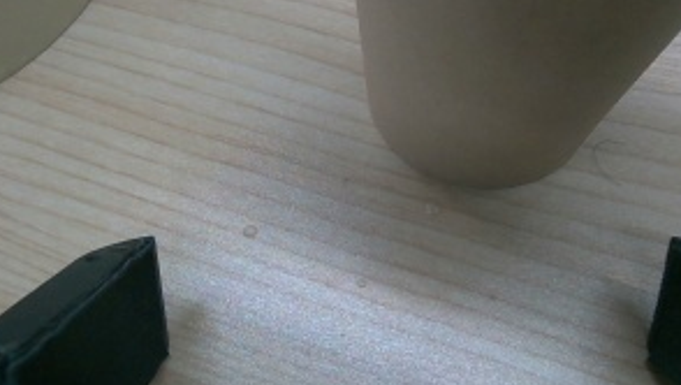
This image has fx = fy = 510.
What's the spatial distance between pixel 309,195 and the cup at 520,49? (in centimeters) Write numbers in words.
Six centimetres
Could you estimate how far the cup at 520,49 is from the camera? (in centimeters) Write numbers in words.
Seven centimetres
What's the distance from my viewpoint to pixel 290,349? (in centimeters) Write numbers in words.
Ten centimetres
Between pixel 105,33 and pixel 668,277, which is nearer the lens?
Pixel 668,277
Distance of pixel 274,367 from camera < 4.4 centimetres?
No
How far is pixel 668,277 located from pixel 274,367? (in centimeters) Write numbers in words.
Seven centimetres
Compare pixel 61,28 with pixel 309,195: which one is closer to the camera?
Pixel 309,195
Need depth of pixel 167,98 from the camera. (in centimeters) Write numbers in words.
Thirteen centimetres
